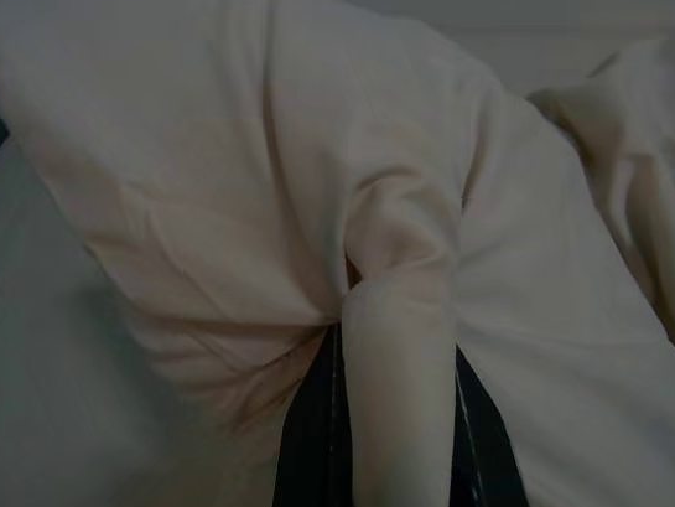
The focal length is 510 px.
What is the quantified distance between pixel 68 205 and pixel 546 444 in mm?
119

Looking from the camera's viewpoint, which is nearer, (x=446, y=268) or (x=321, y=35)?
(x=446, y=268)

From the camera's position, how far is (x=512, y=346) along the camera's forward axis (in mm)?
118

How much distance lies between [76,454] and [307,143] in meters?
0.257

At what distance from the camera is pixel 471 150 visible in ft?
0.436

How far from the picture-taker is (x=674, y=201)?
0.180 metres

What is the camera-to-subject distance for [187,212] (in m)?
0.114

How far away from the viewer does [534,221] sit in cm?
14.4

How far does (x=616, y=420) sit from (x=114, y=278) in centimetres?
12.4

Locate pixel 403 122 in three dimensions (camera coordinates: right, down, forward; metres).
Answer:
(0.015, -0.030, 0.114)

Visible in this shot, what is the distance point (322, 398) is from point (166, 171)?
6.7 centimetres

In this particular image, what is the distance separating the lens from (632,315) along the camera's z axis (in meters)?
0.146

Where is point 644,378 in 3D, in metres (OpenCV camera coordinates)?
(0.081, 0.033, 0.131)

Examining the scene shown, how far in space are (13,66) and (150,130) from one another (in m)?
0.036

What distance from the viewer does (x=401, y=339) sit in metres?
0.073

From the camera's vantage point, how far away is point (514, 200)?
0.466 ft

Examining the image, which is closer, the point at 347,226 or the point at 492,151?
the point at 347,226

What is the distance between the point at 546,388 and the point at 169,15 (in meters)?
0.130

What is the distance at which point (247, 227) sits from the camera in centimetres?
11.1

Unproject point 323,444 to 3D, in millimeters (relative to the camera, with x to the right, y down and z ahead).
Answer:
(-2, 27, 71)
